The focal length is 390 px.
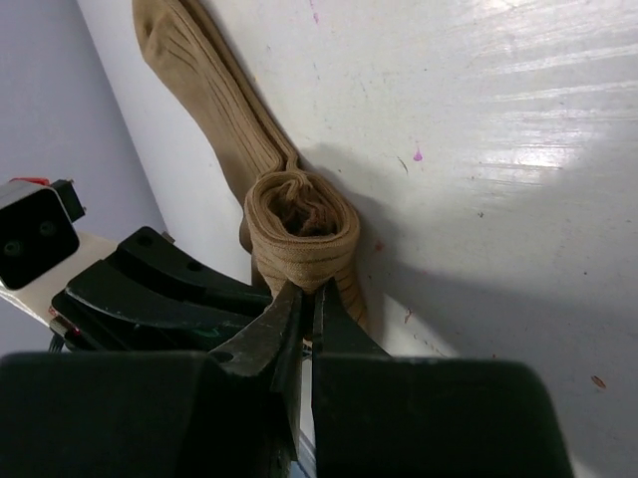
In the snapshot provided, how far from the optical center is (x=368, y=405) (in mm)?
31

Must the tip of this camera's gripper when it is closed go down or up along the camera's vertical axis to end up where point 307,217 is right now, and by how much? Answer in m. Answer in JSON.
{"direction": "up", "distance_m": 0.026}

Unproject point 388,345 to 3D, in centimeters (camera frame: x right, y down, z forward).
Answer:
(2.5, 4.4, 16.1)

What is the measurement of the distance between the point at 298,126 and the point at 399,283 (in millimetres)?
72

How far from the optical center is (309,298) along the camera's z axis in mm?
128

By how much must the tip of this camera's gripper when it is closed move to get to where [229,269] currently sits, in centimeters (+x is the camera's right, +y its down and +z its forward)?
(-8.7, 1.2, 22.4)

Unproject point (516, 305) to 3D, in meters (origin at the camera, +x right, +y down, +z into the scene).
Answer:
(0.047, 0.017, 0.096)

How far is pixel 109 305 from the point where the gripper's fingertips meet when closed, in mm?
100

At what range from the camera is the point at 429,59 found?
90 mm

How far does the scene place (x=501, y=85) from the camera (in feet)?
0.26

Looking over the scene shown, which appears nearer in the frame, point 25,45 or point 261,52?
point 261,52

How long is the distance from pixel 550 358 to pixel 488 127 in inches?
2.24

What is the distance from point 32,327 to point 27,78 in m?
0.39

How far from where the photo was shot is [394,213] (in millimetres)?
124

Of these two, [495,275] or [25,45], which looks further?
[25,45]

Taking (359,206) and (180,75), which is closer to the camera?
(359,206)

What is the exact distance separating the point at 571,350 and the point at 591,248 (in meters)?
0.03

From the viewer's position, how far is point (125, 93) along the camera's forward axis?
49.0 centimetres

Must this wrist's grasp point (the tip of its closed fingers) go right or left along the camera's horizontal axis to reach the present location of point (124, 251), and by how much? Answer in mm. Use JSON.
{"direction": "left", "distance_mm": 101}

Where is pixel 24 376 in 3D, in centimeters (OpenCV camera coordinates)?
(-2.6, 1.2, 3.3)

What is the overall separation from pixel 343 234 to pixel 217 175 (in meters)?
0.17

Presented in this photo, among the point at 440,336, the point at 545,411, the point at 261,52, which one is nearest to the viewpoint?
the point at 545,411

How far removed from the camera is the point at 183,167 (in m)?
0.36

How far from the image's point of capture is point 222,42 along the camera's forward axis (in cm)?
17.6

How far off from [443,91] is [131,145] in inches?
26.71

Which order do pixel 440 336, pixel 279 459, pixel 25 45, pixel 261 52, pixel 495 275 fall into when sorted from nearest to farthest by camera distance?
pixel 279 459
pixel 495 275
pixel 440 336
pixel 261 52
pixel 25 45

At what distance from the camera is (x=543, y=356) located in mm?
95
